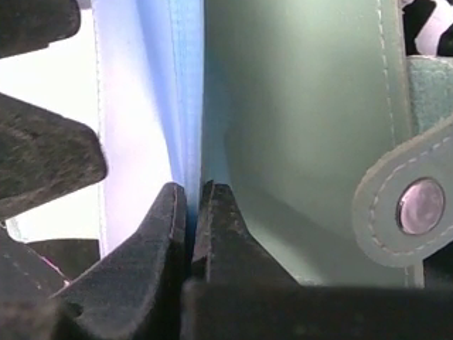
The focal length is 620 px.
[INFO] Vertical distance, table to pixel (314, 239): 1 in
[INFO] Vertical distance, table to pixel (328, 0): 1 in
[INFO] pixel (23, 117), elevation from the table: 3 in
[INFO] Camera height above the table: 5 in
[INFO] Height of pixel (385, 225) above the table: 2 in
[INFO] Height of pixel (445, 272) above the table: 0 in
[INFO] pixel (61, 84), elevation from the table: 1 in
